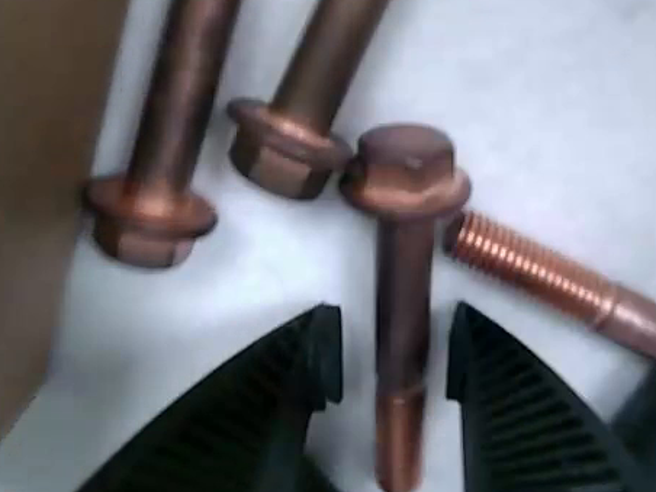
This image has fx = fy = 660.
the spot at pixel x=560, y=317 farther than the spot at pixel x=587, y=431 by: 0.032 meters
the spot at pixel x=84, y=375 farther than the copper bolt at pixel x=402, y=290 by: 0.022 meters
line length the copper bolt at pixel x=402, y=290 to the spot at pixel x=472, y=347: 0.015 meters
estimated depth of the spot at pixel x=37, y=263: 0.104 meters
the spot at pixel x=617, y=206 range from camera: 0.110 meters
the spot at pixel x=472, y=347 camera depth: 0.111 meters
